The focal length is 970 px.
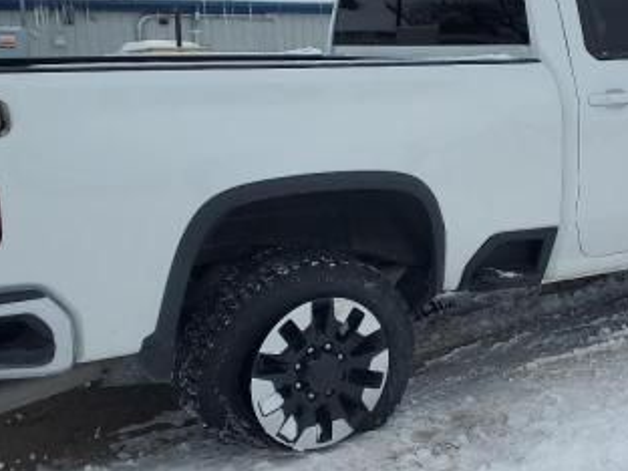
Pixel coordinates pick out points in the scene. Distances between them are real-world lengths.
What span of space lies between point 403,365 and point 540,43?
57.5 inches

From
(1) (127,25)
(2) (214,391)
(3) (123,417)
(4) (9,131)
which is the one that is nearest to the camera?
(4) (9,131)

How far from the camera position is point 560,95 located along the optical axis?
3.96 meters

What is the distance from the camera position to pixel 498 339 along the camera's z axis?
514 centimetres

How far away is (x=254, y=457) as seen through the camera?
3.86 meters

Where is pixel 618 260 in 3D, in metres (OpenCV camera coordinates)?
(1.38, 0.12, 4.31)

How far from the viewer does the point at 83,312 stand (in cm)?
329

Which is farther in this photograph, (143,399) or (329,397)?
(143,399)

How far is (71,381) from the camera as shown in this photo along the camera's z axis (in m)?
3.52

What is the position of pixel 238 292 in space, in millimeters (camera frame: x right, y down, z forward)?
(-270, 208, 3590)

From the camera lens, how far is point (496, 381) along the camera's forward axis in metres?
4.50

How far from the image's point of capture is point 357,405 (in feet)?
12.6

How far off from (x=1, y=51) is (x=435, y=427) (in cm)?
1459

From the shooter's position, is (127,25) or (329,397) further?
(127,25)

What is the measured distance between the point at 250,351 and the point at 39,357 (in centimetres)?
75

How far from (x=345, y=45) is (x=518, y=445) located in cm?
260

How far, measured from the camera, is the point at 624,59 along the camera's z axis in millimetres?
4151

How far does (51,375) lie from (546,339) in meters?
2.68

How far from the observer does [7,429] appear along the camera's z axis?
171 inches

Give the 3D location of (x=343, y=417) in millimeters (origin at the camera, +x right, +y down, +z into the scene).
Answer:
(116, 707, 3801)

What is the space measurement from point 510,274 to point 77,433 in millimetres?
1959

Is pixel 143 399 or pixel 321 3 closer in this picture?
pixel 143 399

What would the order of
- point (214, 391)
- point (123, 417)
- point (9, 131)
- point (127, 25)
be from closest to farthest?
1. point (9, 131)
2. point (214, 391)
3. point (123, 417)
4. point (127, 25)
